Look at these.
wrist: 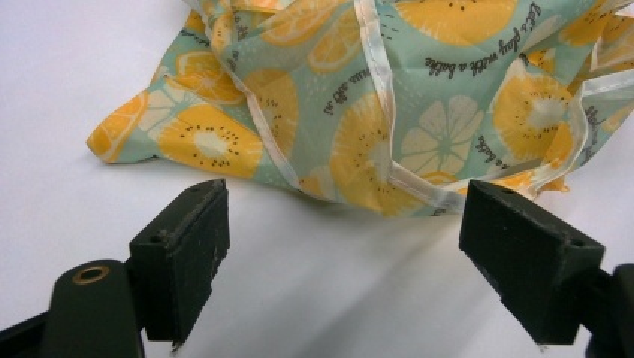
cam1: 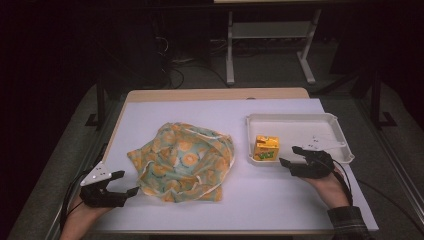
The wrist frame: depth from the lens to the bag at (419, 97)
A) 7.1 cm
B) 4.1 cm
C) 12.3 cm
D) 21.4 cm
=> C
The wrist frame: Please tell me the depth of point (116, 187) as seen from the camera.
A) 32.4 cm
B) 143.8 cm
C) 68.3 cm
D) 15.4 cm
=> D
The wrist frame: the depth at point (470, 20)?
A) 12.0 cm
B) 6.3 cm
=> A
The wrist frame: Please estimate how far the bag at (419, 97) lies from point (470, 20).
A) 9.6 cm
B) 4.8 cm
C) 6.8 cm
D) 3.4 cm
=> D
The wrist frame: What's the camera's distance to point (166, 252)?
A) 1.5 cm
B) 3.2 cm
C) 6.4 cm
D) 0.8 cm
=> C
